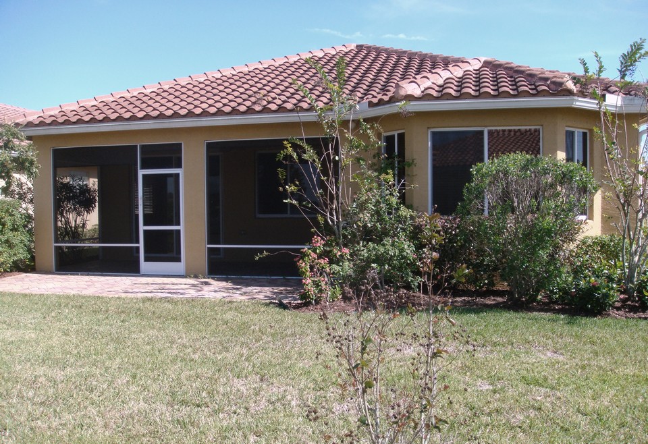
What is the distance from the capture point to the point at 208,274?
38.4 feet

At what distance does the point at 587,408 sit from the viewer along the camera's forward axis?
428 centimetres

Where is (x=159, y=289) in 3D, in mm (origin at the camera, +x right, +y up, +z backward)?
(-3035, -1253, -9945)

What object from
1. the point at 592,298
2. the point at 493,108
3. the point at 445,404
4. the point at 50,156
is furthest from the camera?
the point at 50,156

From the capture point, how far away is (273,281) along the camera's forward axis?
1108cm

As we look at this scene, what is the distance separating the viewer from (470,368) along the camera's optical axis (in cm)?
523

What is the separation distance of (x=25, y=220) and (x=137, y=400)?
9.58m

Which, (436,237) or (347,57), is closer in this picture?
(436,237)

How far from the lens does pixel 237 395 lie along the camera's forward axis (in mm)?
4574

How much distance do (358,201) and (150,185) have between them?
524 cm

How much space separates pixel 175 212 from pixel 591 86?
27.9 feet

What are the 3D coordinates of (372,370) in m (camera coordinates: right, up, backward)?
(0.25, -0.78, -2.82)

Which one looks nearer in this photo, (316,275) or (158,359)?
(158,359)

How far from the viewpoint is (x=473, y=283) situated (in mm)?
8953

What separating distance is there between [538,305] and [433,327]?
18.9 feet

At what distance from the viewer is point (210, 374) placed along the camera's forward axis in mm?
5066

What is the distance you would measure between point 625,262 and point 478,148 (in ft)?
10.3

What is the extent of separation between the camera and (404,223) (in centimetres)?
897

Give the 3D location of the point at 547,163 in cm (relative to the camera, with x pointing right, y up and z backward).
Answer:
(324, 85, -781)

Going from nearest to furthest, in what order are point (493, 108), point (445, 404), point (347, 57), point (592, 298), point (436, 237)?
point (436, 237), point (445, 404), point (592, 298), point (493, 108), point (347, 57)

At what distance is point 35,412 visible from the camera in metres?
4.23

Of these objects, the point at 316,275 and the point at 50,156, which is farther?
the point at 50,156

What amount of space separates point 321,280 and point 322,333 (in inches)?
70.9
